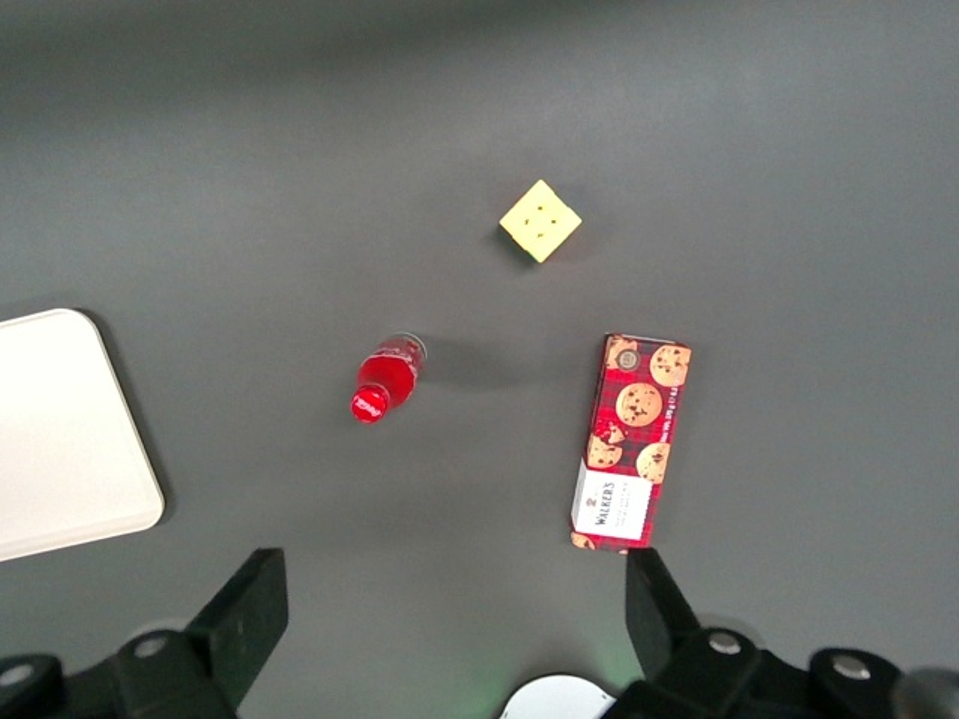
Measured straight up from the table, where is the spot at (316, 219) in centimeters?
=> around 0.0 cm
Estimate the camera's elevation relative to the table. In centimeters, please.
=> around 61.7 cm
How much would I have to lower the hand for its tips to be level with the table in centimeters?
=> around 47.7 cm
